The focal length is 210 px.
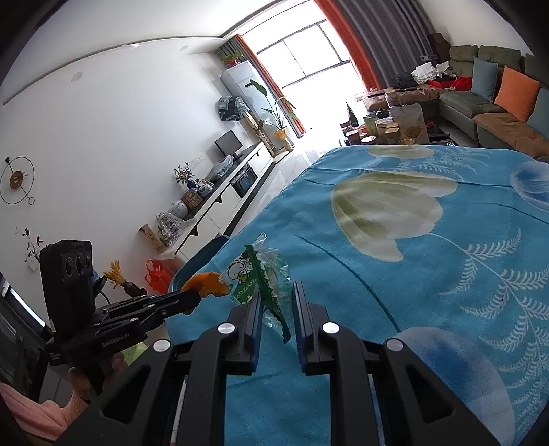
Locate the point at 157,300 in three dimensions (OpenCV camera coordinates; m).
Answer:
(-0.118, 0.062, 0.179)

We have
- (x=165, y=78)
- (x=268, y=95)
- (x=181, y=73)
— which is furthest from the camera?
(x=268, y=95)

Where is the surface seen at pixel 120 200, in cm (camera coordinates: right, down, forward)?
(-137.7, -33.2, 146.7)

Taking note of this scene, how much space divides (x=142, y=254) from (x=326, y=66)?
3.919 m

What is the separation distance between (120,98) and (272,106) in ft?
7.529

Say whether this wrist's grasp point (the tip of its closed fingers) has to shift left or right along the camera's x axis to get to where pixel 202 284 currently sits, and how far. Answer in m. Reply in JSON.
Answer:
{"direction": "left", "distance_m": 0.070}

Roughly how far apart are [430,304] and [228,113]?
326.1 centimetres

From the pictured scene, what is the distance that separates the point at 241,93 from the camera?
107.04 inches

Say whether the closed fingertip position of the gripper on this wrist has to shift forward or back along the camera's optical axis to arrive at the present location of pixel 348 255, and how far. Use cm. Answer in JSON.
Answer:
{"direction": "forward", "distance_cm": 6.5}

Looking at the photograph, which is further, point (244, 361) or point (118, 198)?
point (118, 198)

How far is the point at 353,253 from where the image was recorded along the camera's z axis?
193mm

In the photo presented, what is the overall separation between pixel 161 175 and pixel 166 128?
61.0 cm

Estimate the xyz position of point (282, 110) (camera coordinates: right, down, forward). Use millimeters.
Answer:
(98, -2128, 3085)

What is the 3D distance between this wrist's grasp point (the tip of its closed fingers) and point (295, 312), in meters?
0.039

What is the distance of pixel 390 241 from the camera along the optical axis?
178 millimetres

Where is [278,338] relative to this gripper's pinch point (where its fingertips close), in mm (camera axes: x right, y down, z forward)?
(0, 50, 37)

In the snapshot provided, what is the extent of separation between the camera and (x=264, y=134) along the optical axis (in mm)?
3010

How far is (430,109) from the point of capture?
1.409 metres

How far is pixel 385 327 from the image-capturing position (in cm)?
12.8

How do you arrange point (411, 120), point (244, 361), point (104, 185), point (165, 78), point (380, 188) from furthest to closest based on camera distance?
point (165, 78), point (104, 185), point (411, 120), point (380, 188), point (244, 361)

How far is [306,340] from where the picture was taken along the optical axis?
70mm

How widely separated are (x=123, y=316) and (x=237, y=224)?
2022 millimetres

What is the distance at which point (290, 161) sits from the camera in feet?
9.144

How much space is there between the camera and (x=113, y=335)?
10.9cm

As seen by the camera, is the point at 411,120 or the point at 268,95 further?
the point at 268,95

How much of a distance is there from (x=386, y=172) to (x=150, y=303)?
318mm
